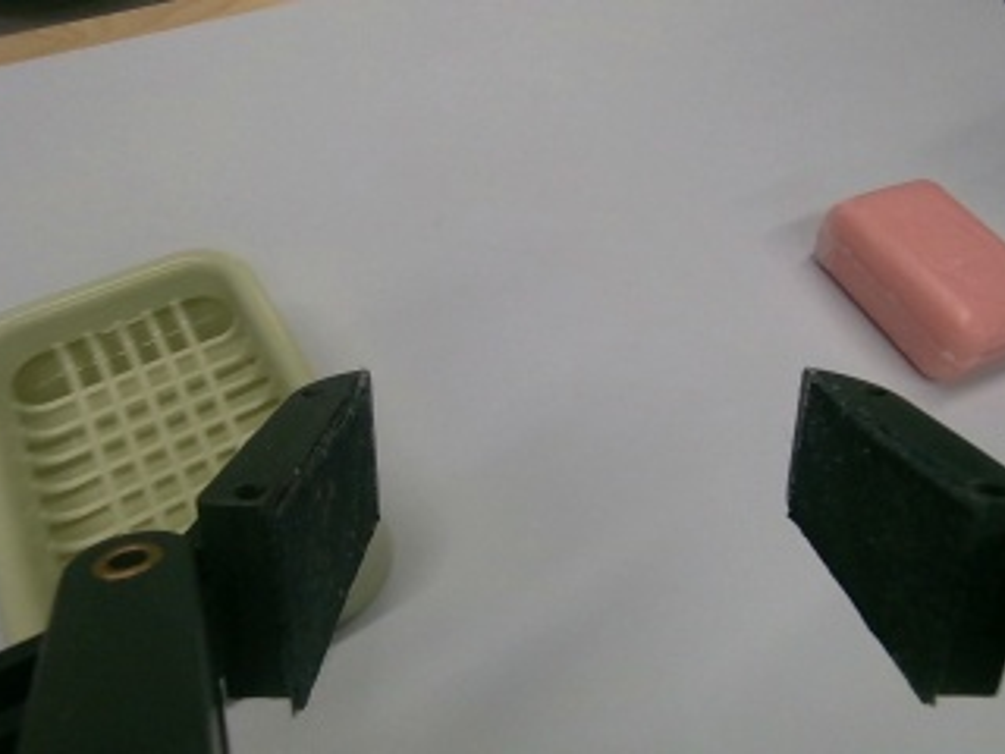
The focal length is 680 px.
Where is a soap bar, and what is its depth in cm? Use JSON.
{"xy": [943, 274], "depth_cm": 23.7}
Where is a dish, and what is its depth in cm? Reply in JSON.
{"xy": [83, 409], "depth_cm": 19.8}
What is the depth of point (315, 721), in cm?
16.9
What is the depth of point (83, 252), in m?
0.257
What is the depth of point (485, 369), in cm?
23.6
